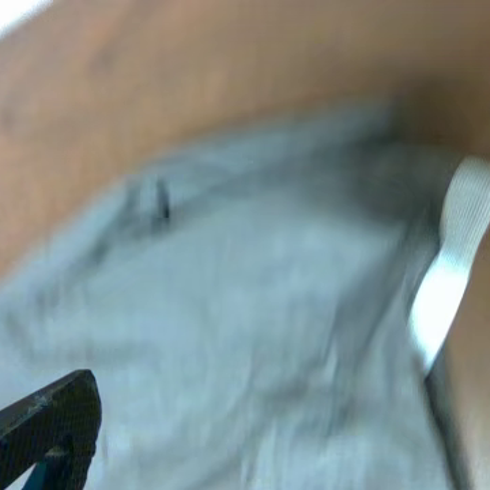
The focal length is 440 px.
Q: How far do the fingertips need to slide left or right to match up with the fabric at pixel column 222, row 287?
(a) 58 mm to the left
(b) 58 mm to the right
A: a
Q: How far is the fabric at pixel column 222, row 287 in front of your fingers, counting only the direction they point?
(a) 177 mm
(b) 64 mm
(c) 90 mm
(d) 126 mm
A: a
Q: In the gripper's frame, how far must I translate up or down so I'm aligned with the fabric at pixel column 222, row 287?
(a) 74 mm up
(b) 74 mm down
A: b
